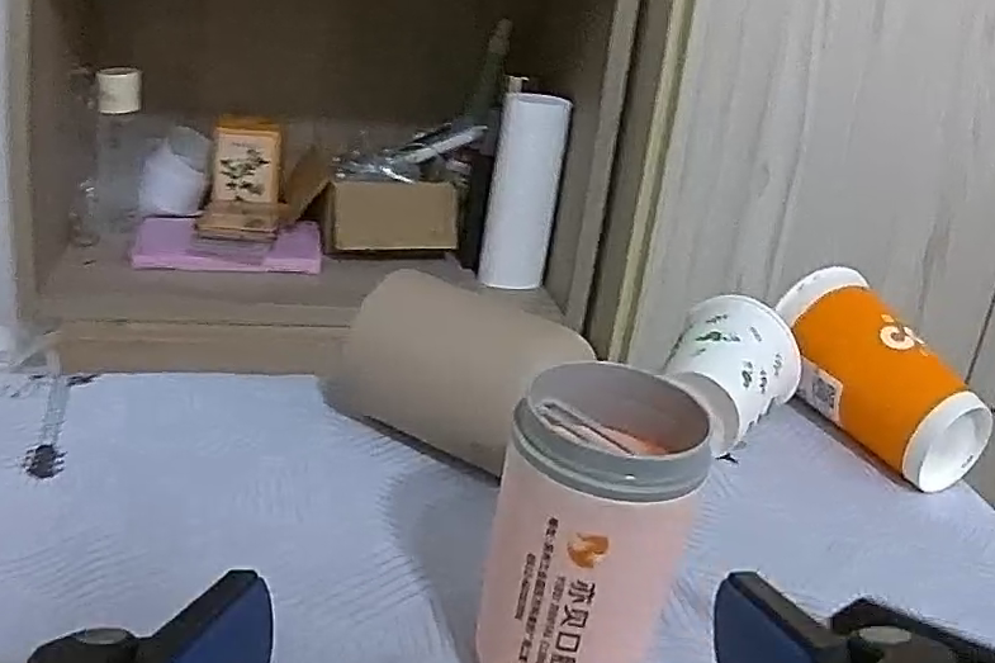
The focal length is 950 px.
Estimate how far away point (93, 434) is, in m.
0.430
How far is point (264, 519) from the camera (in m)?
0.397
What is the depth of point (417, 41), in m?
0.974
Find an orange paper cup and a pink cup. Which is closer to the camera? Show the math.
Orange paper cup: pixel (890, 393), depth ≈ 49.4 cm
Pink cup: pixel (609, 457), depth ≈ 26.2 cm
Compare the depths: 26.2 < 49.4
Answer: pink cup
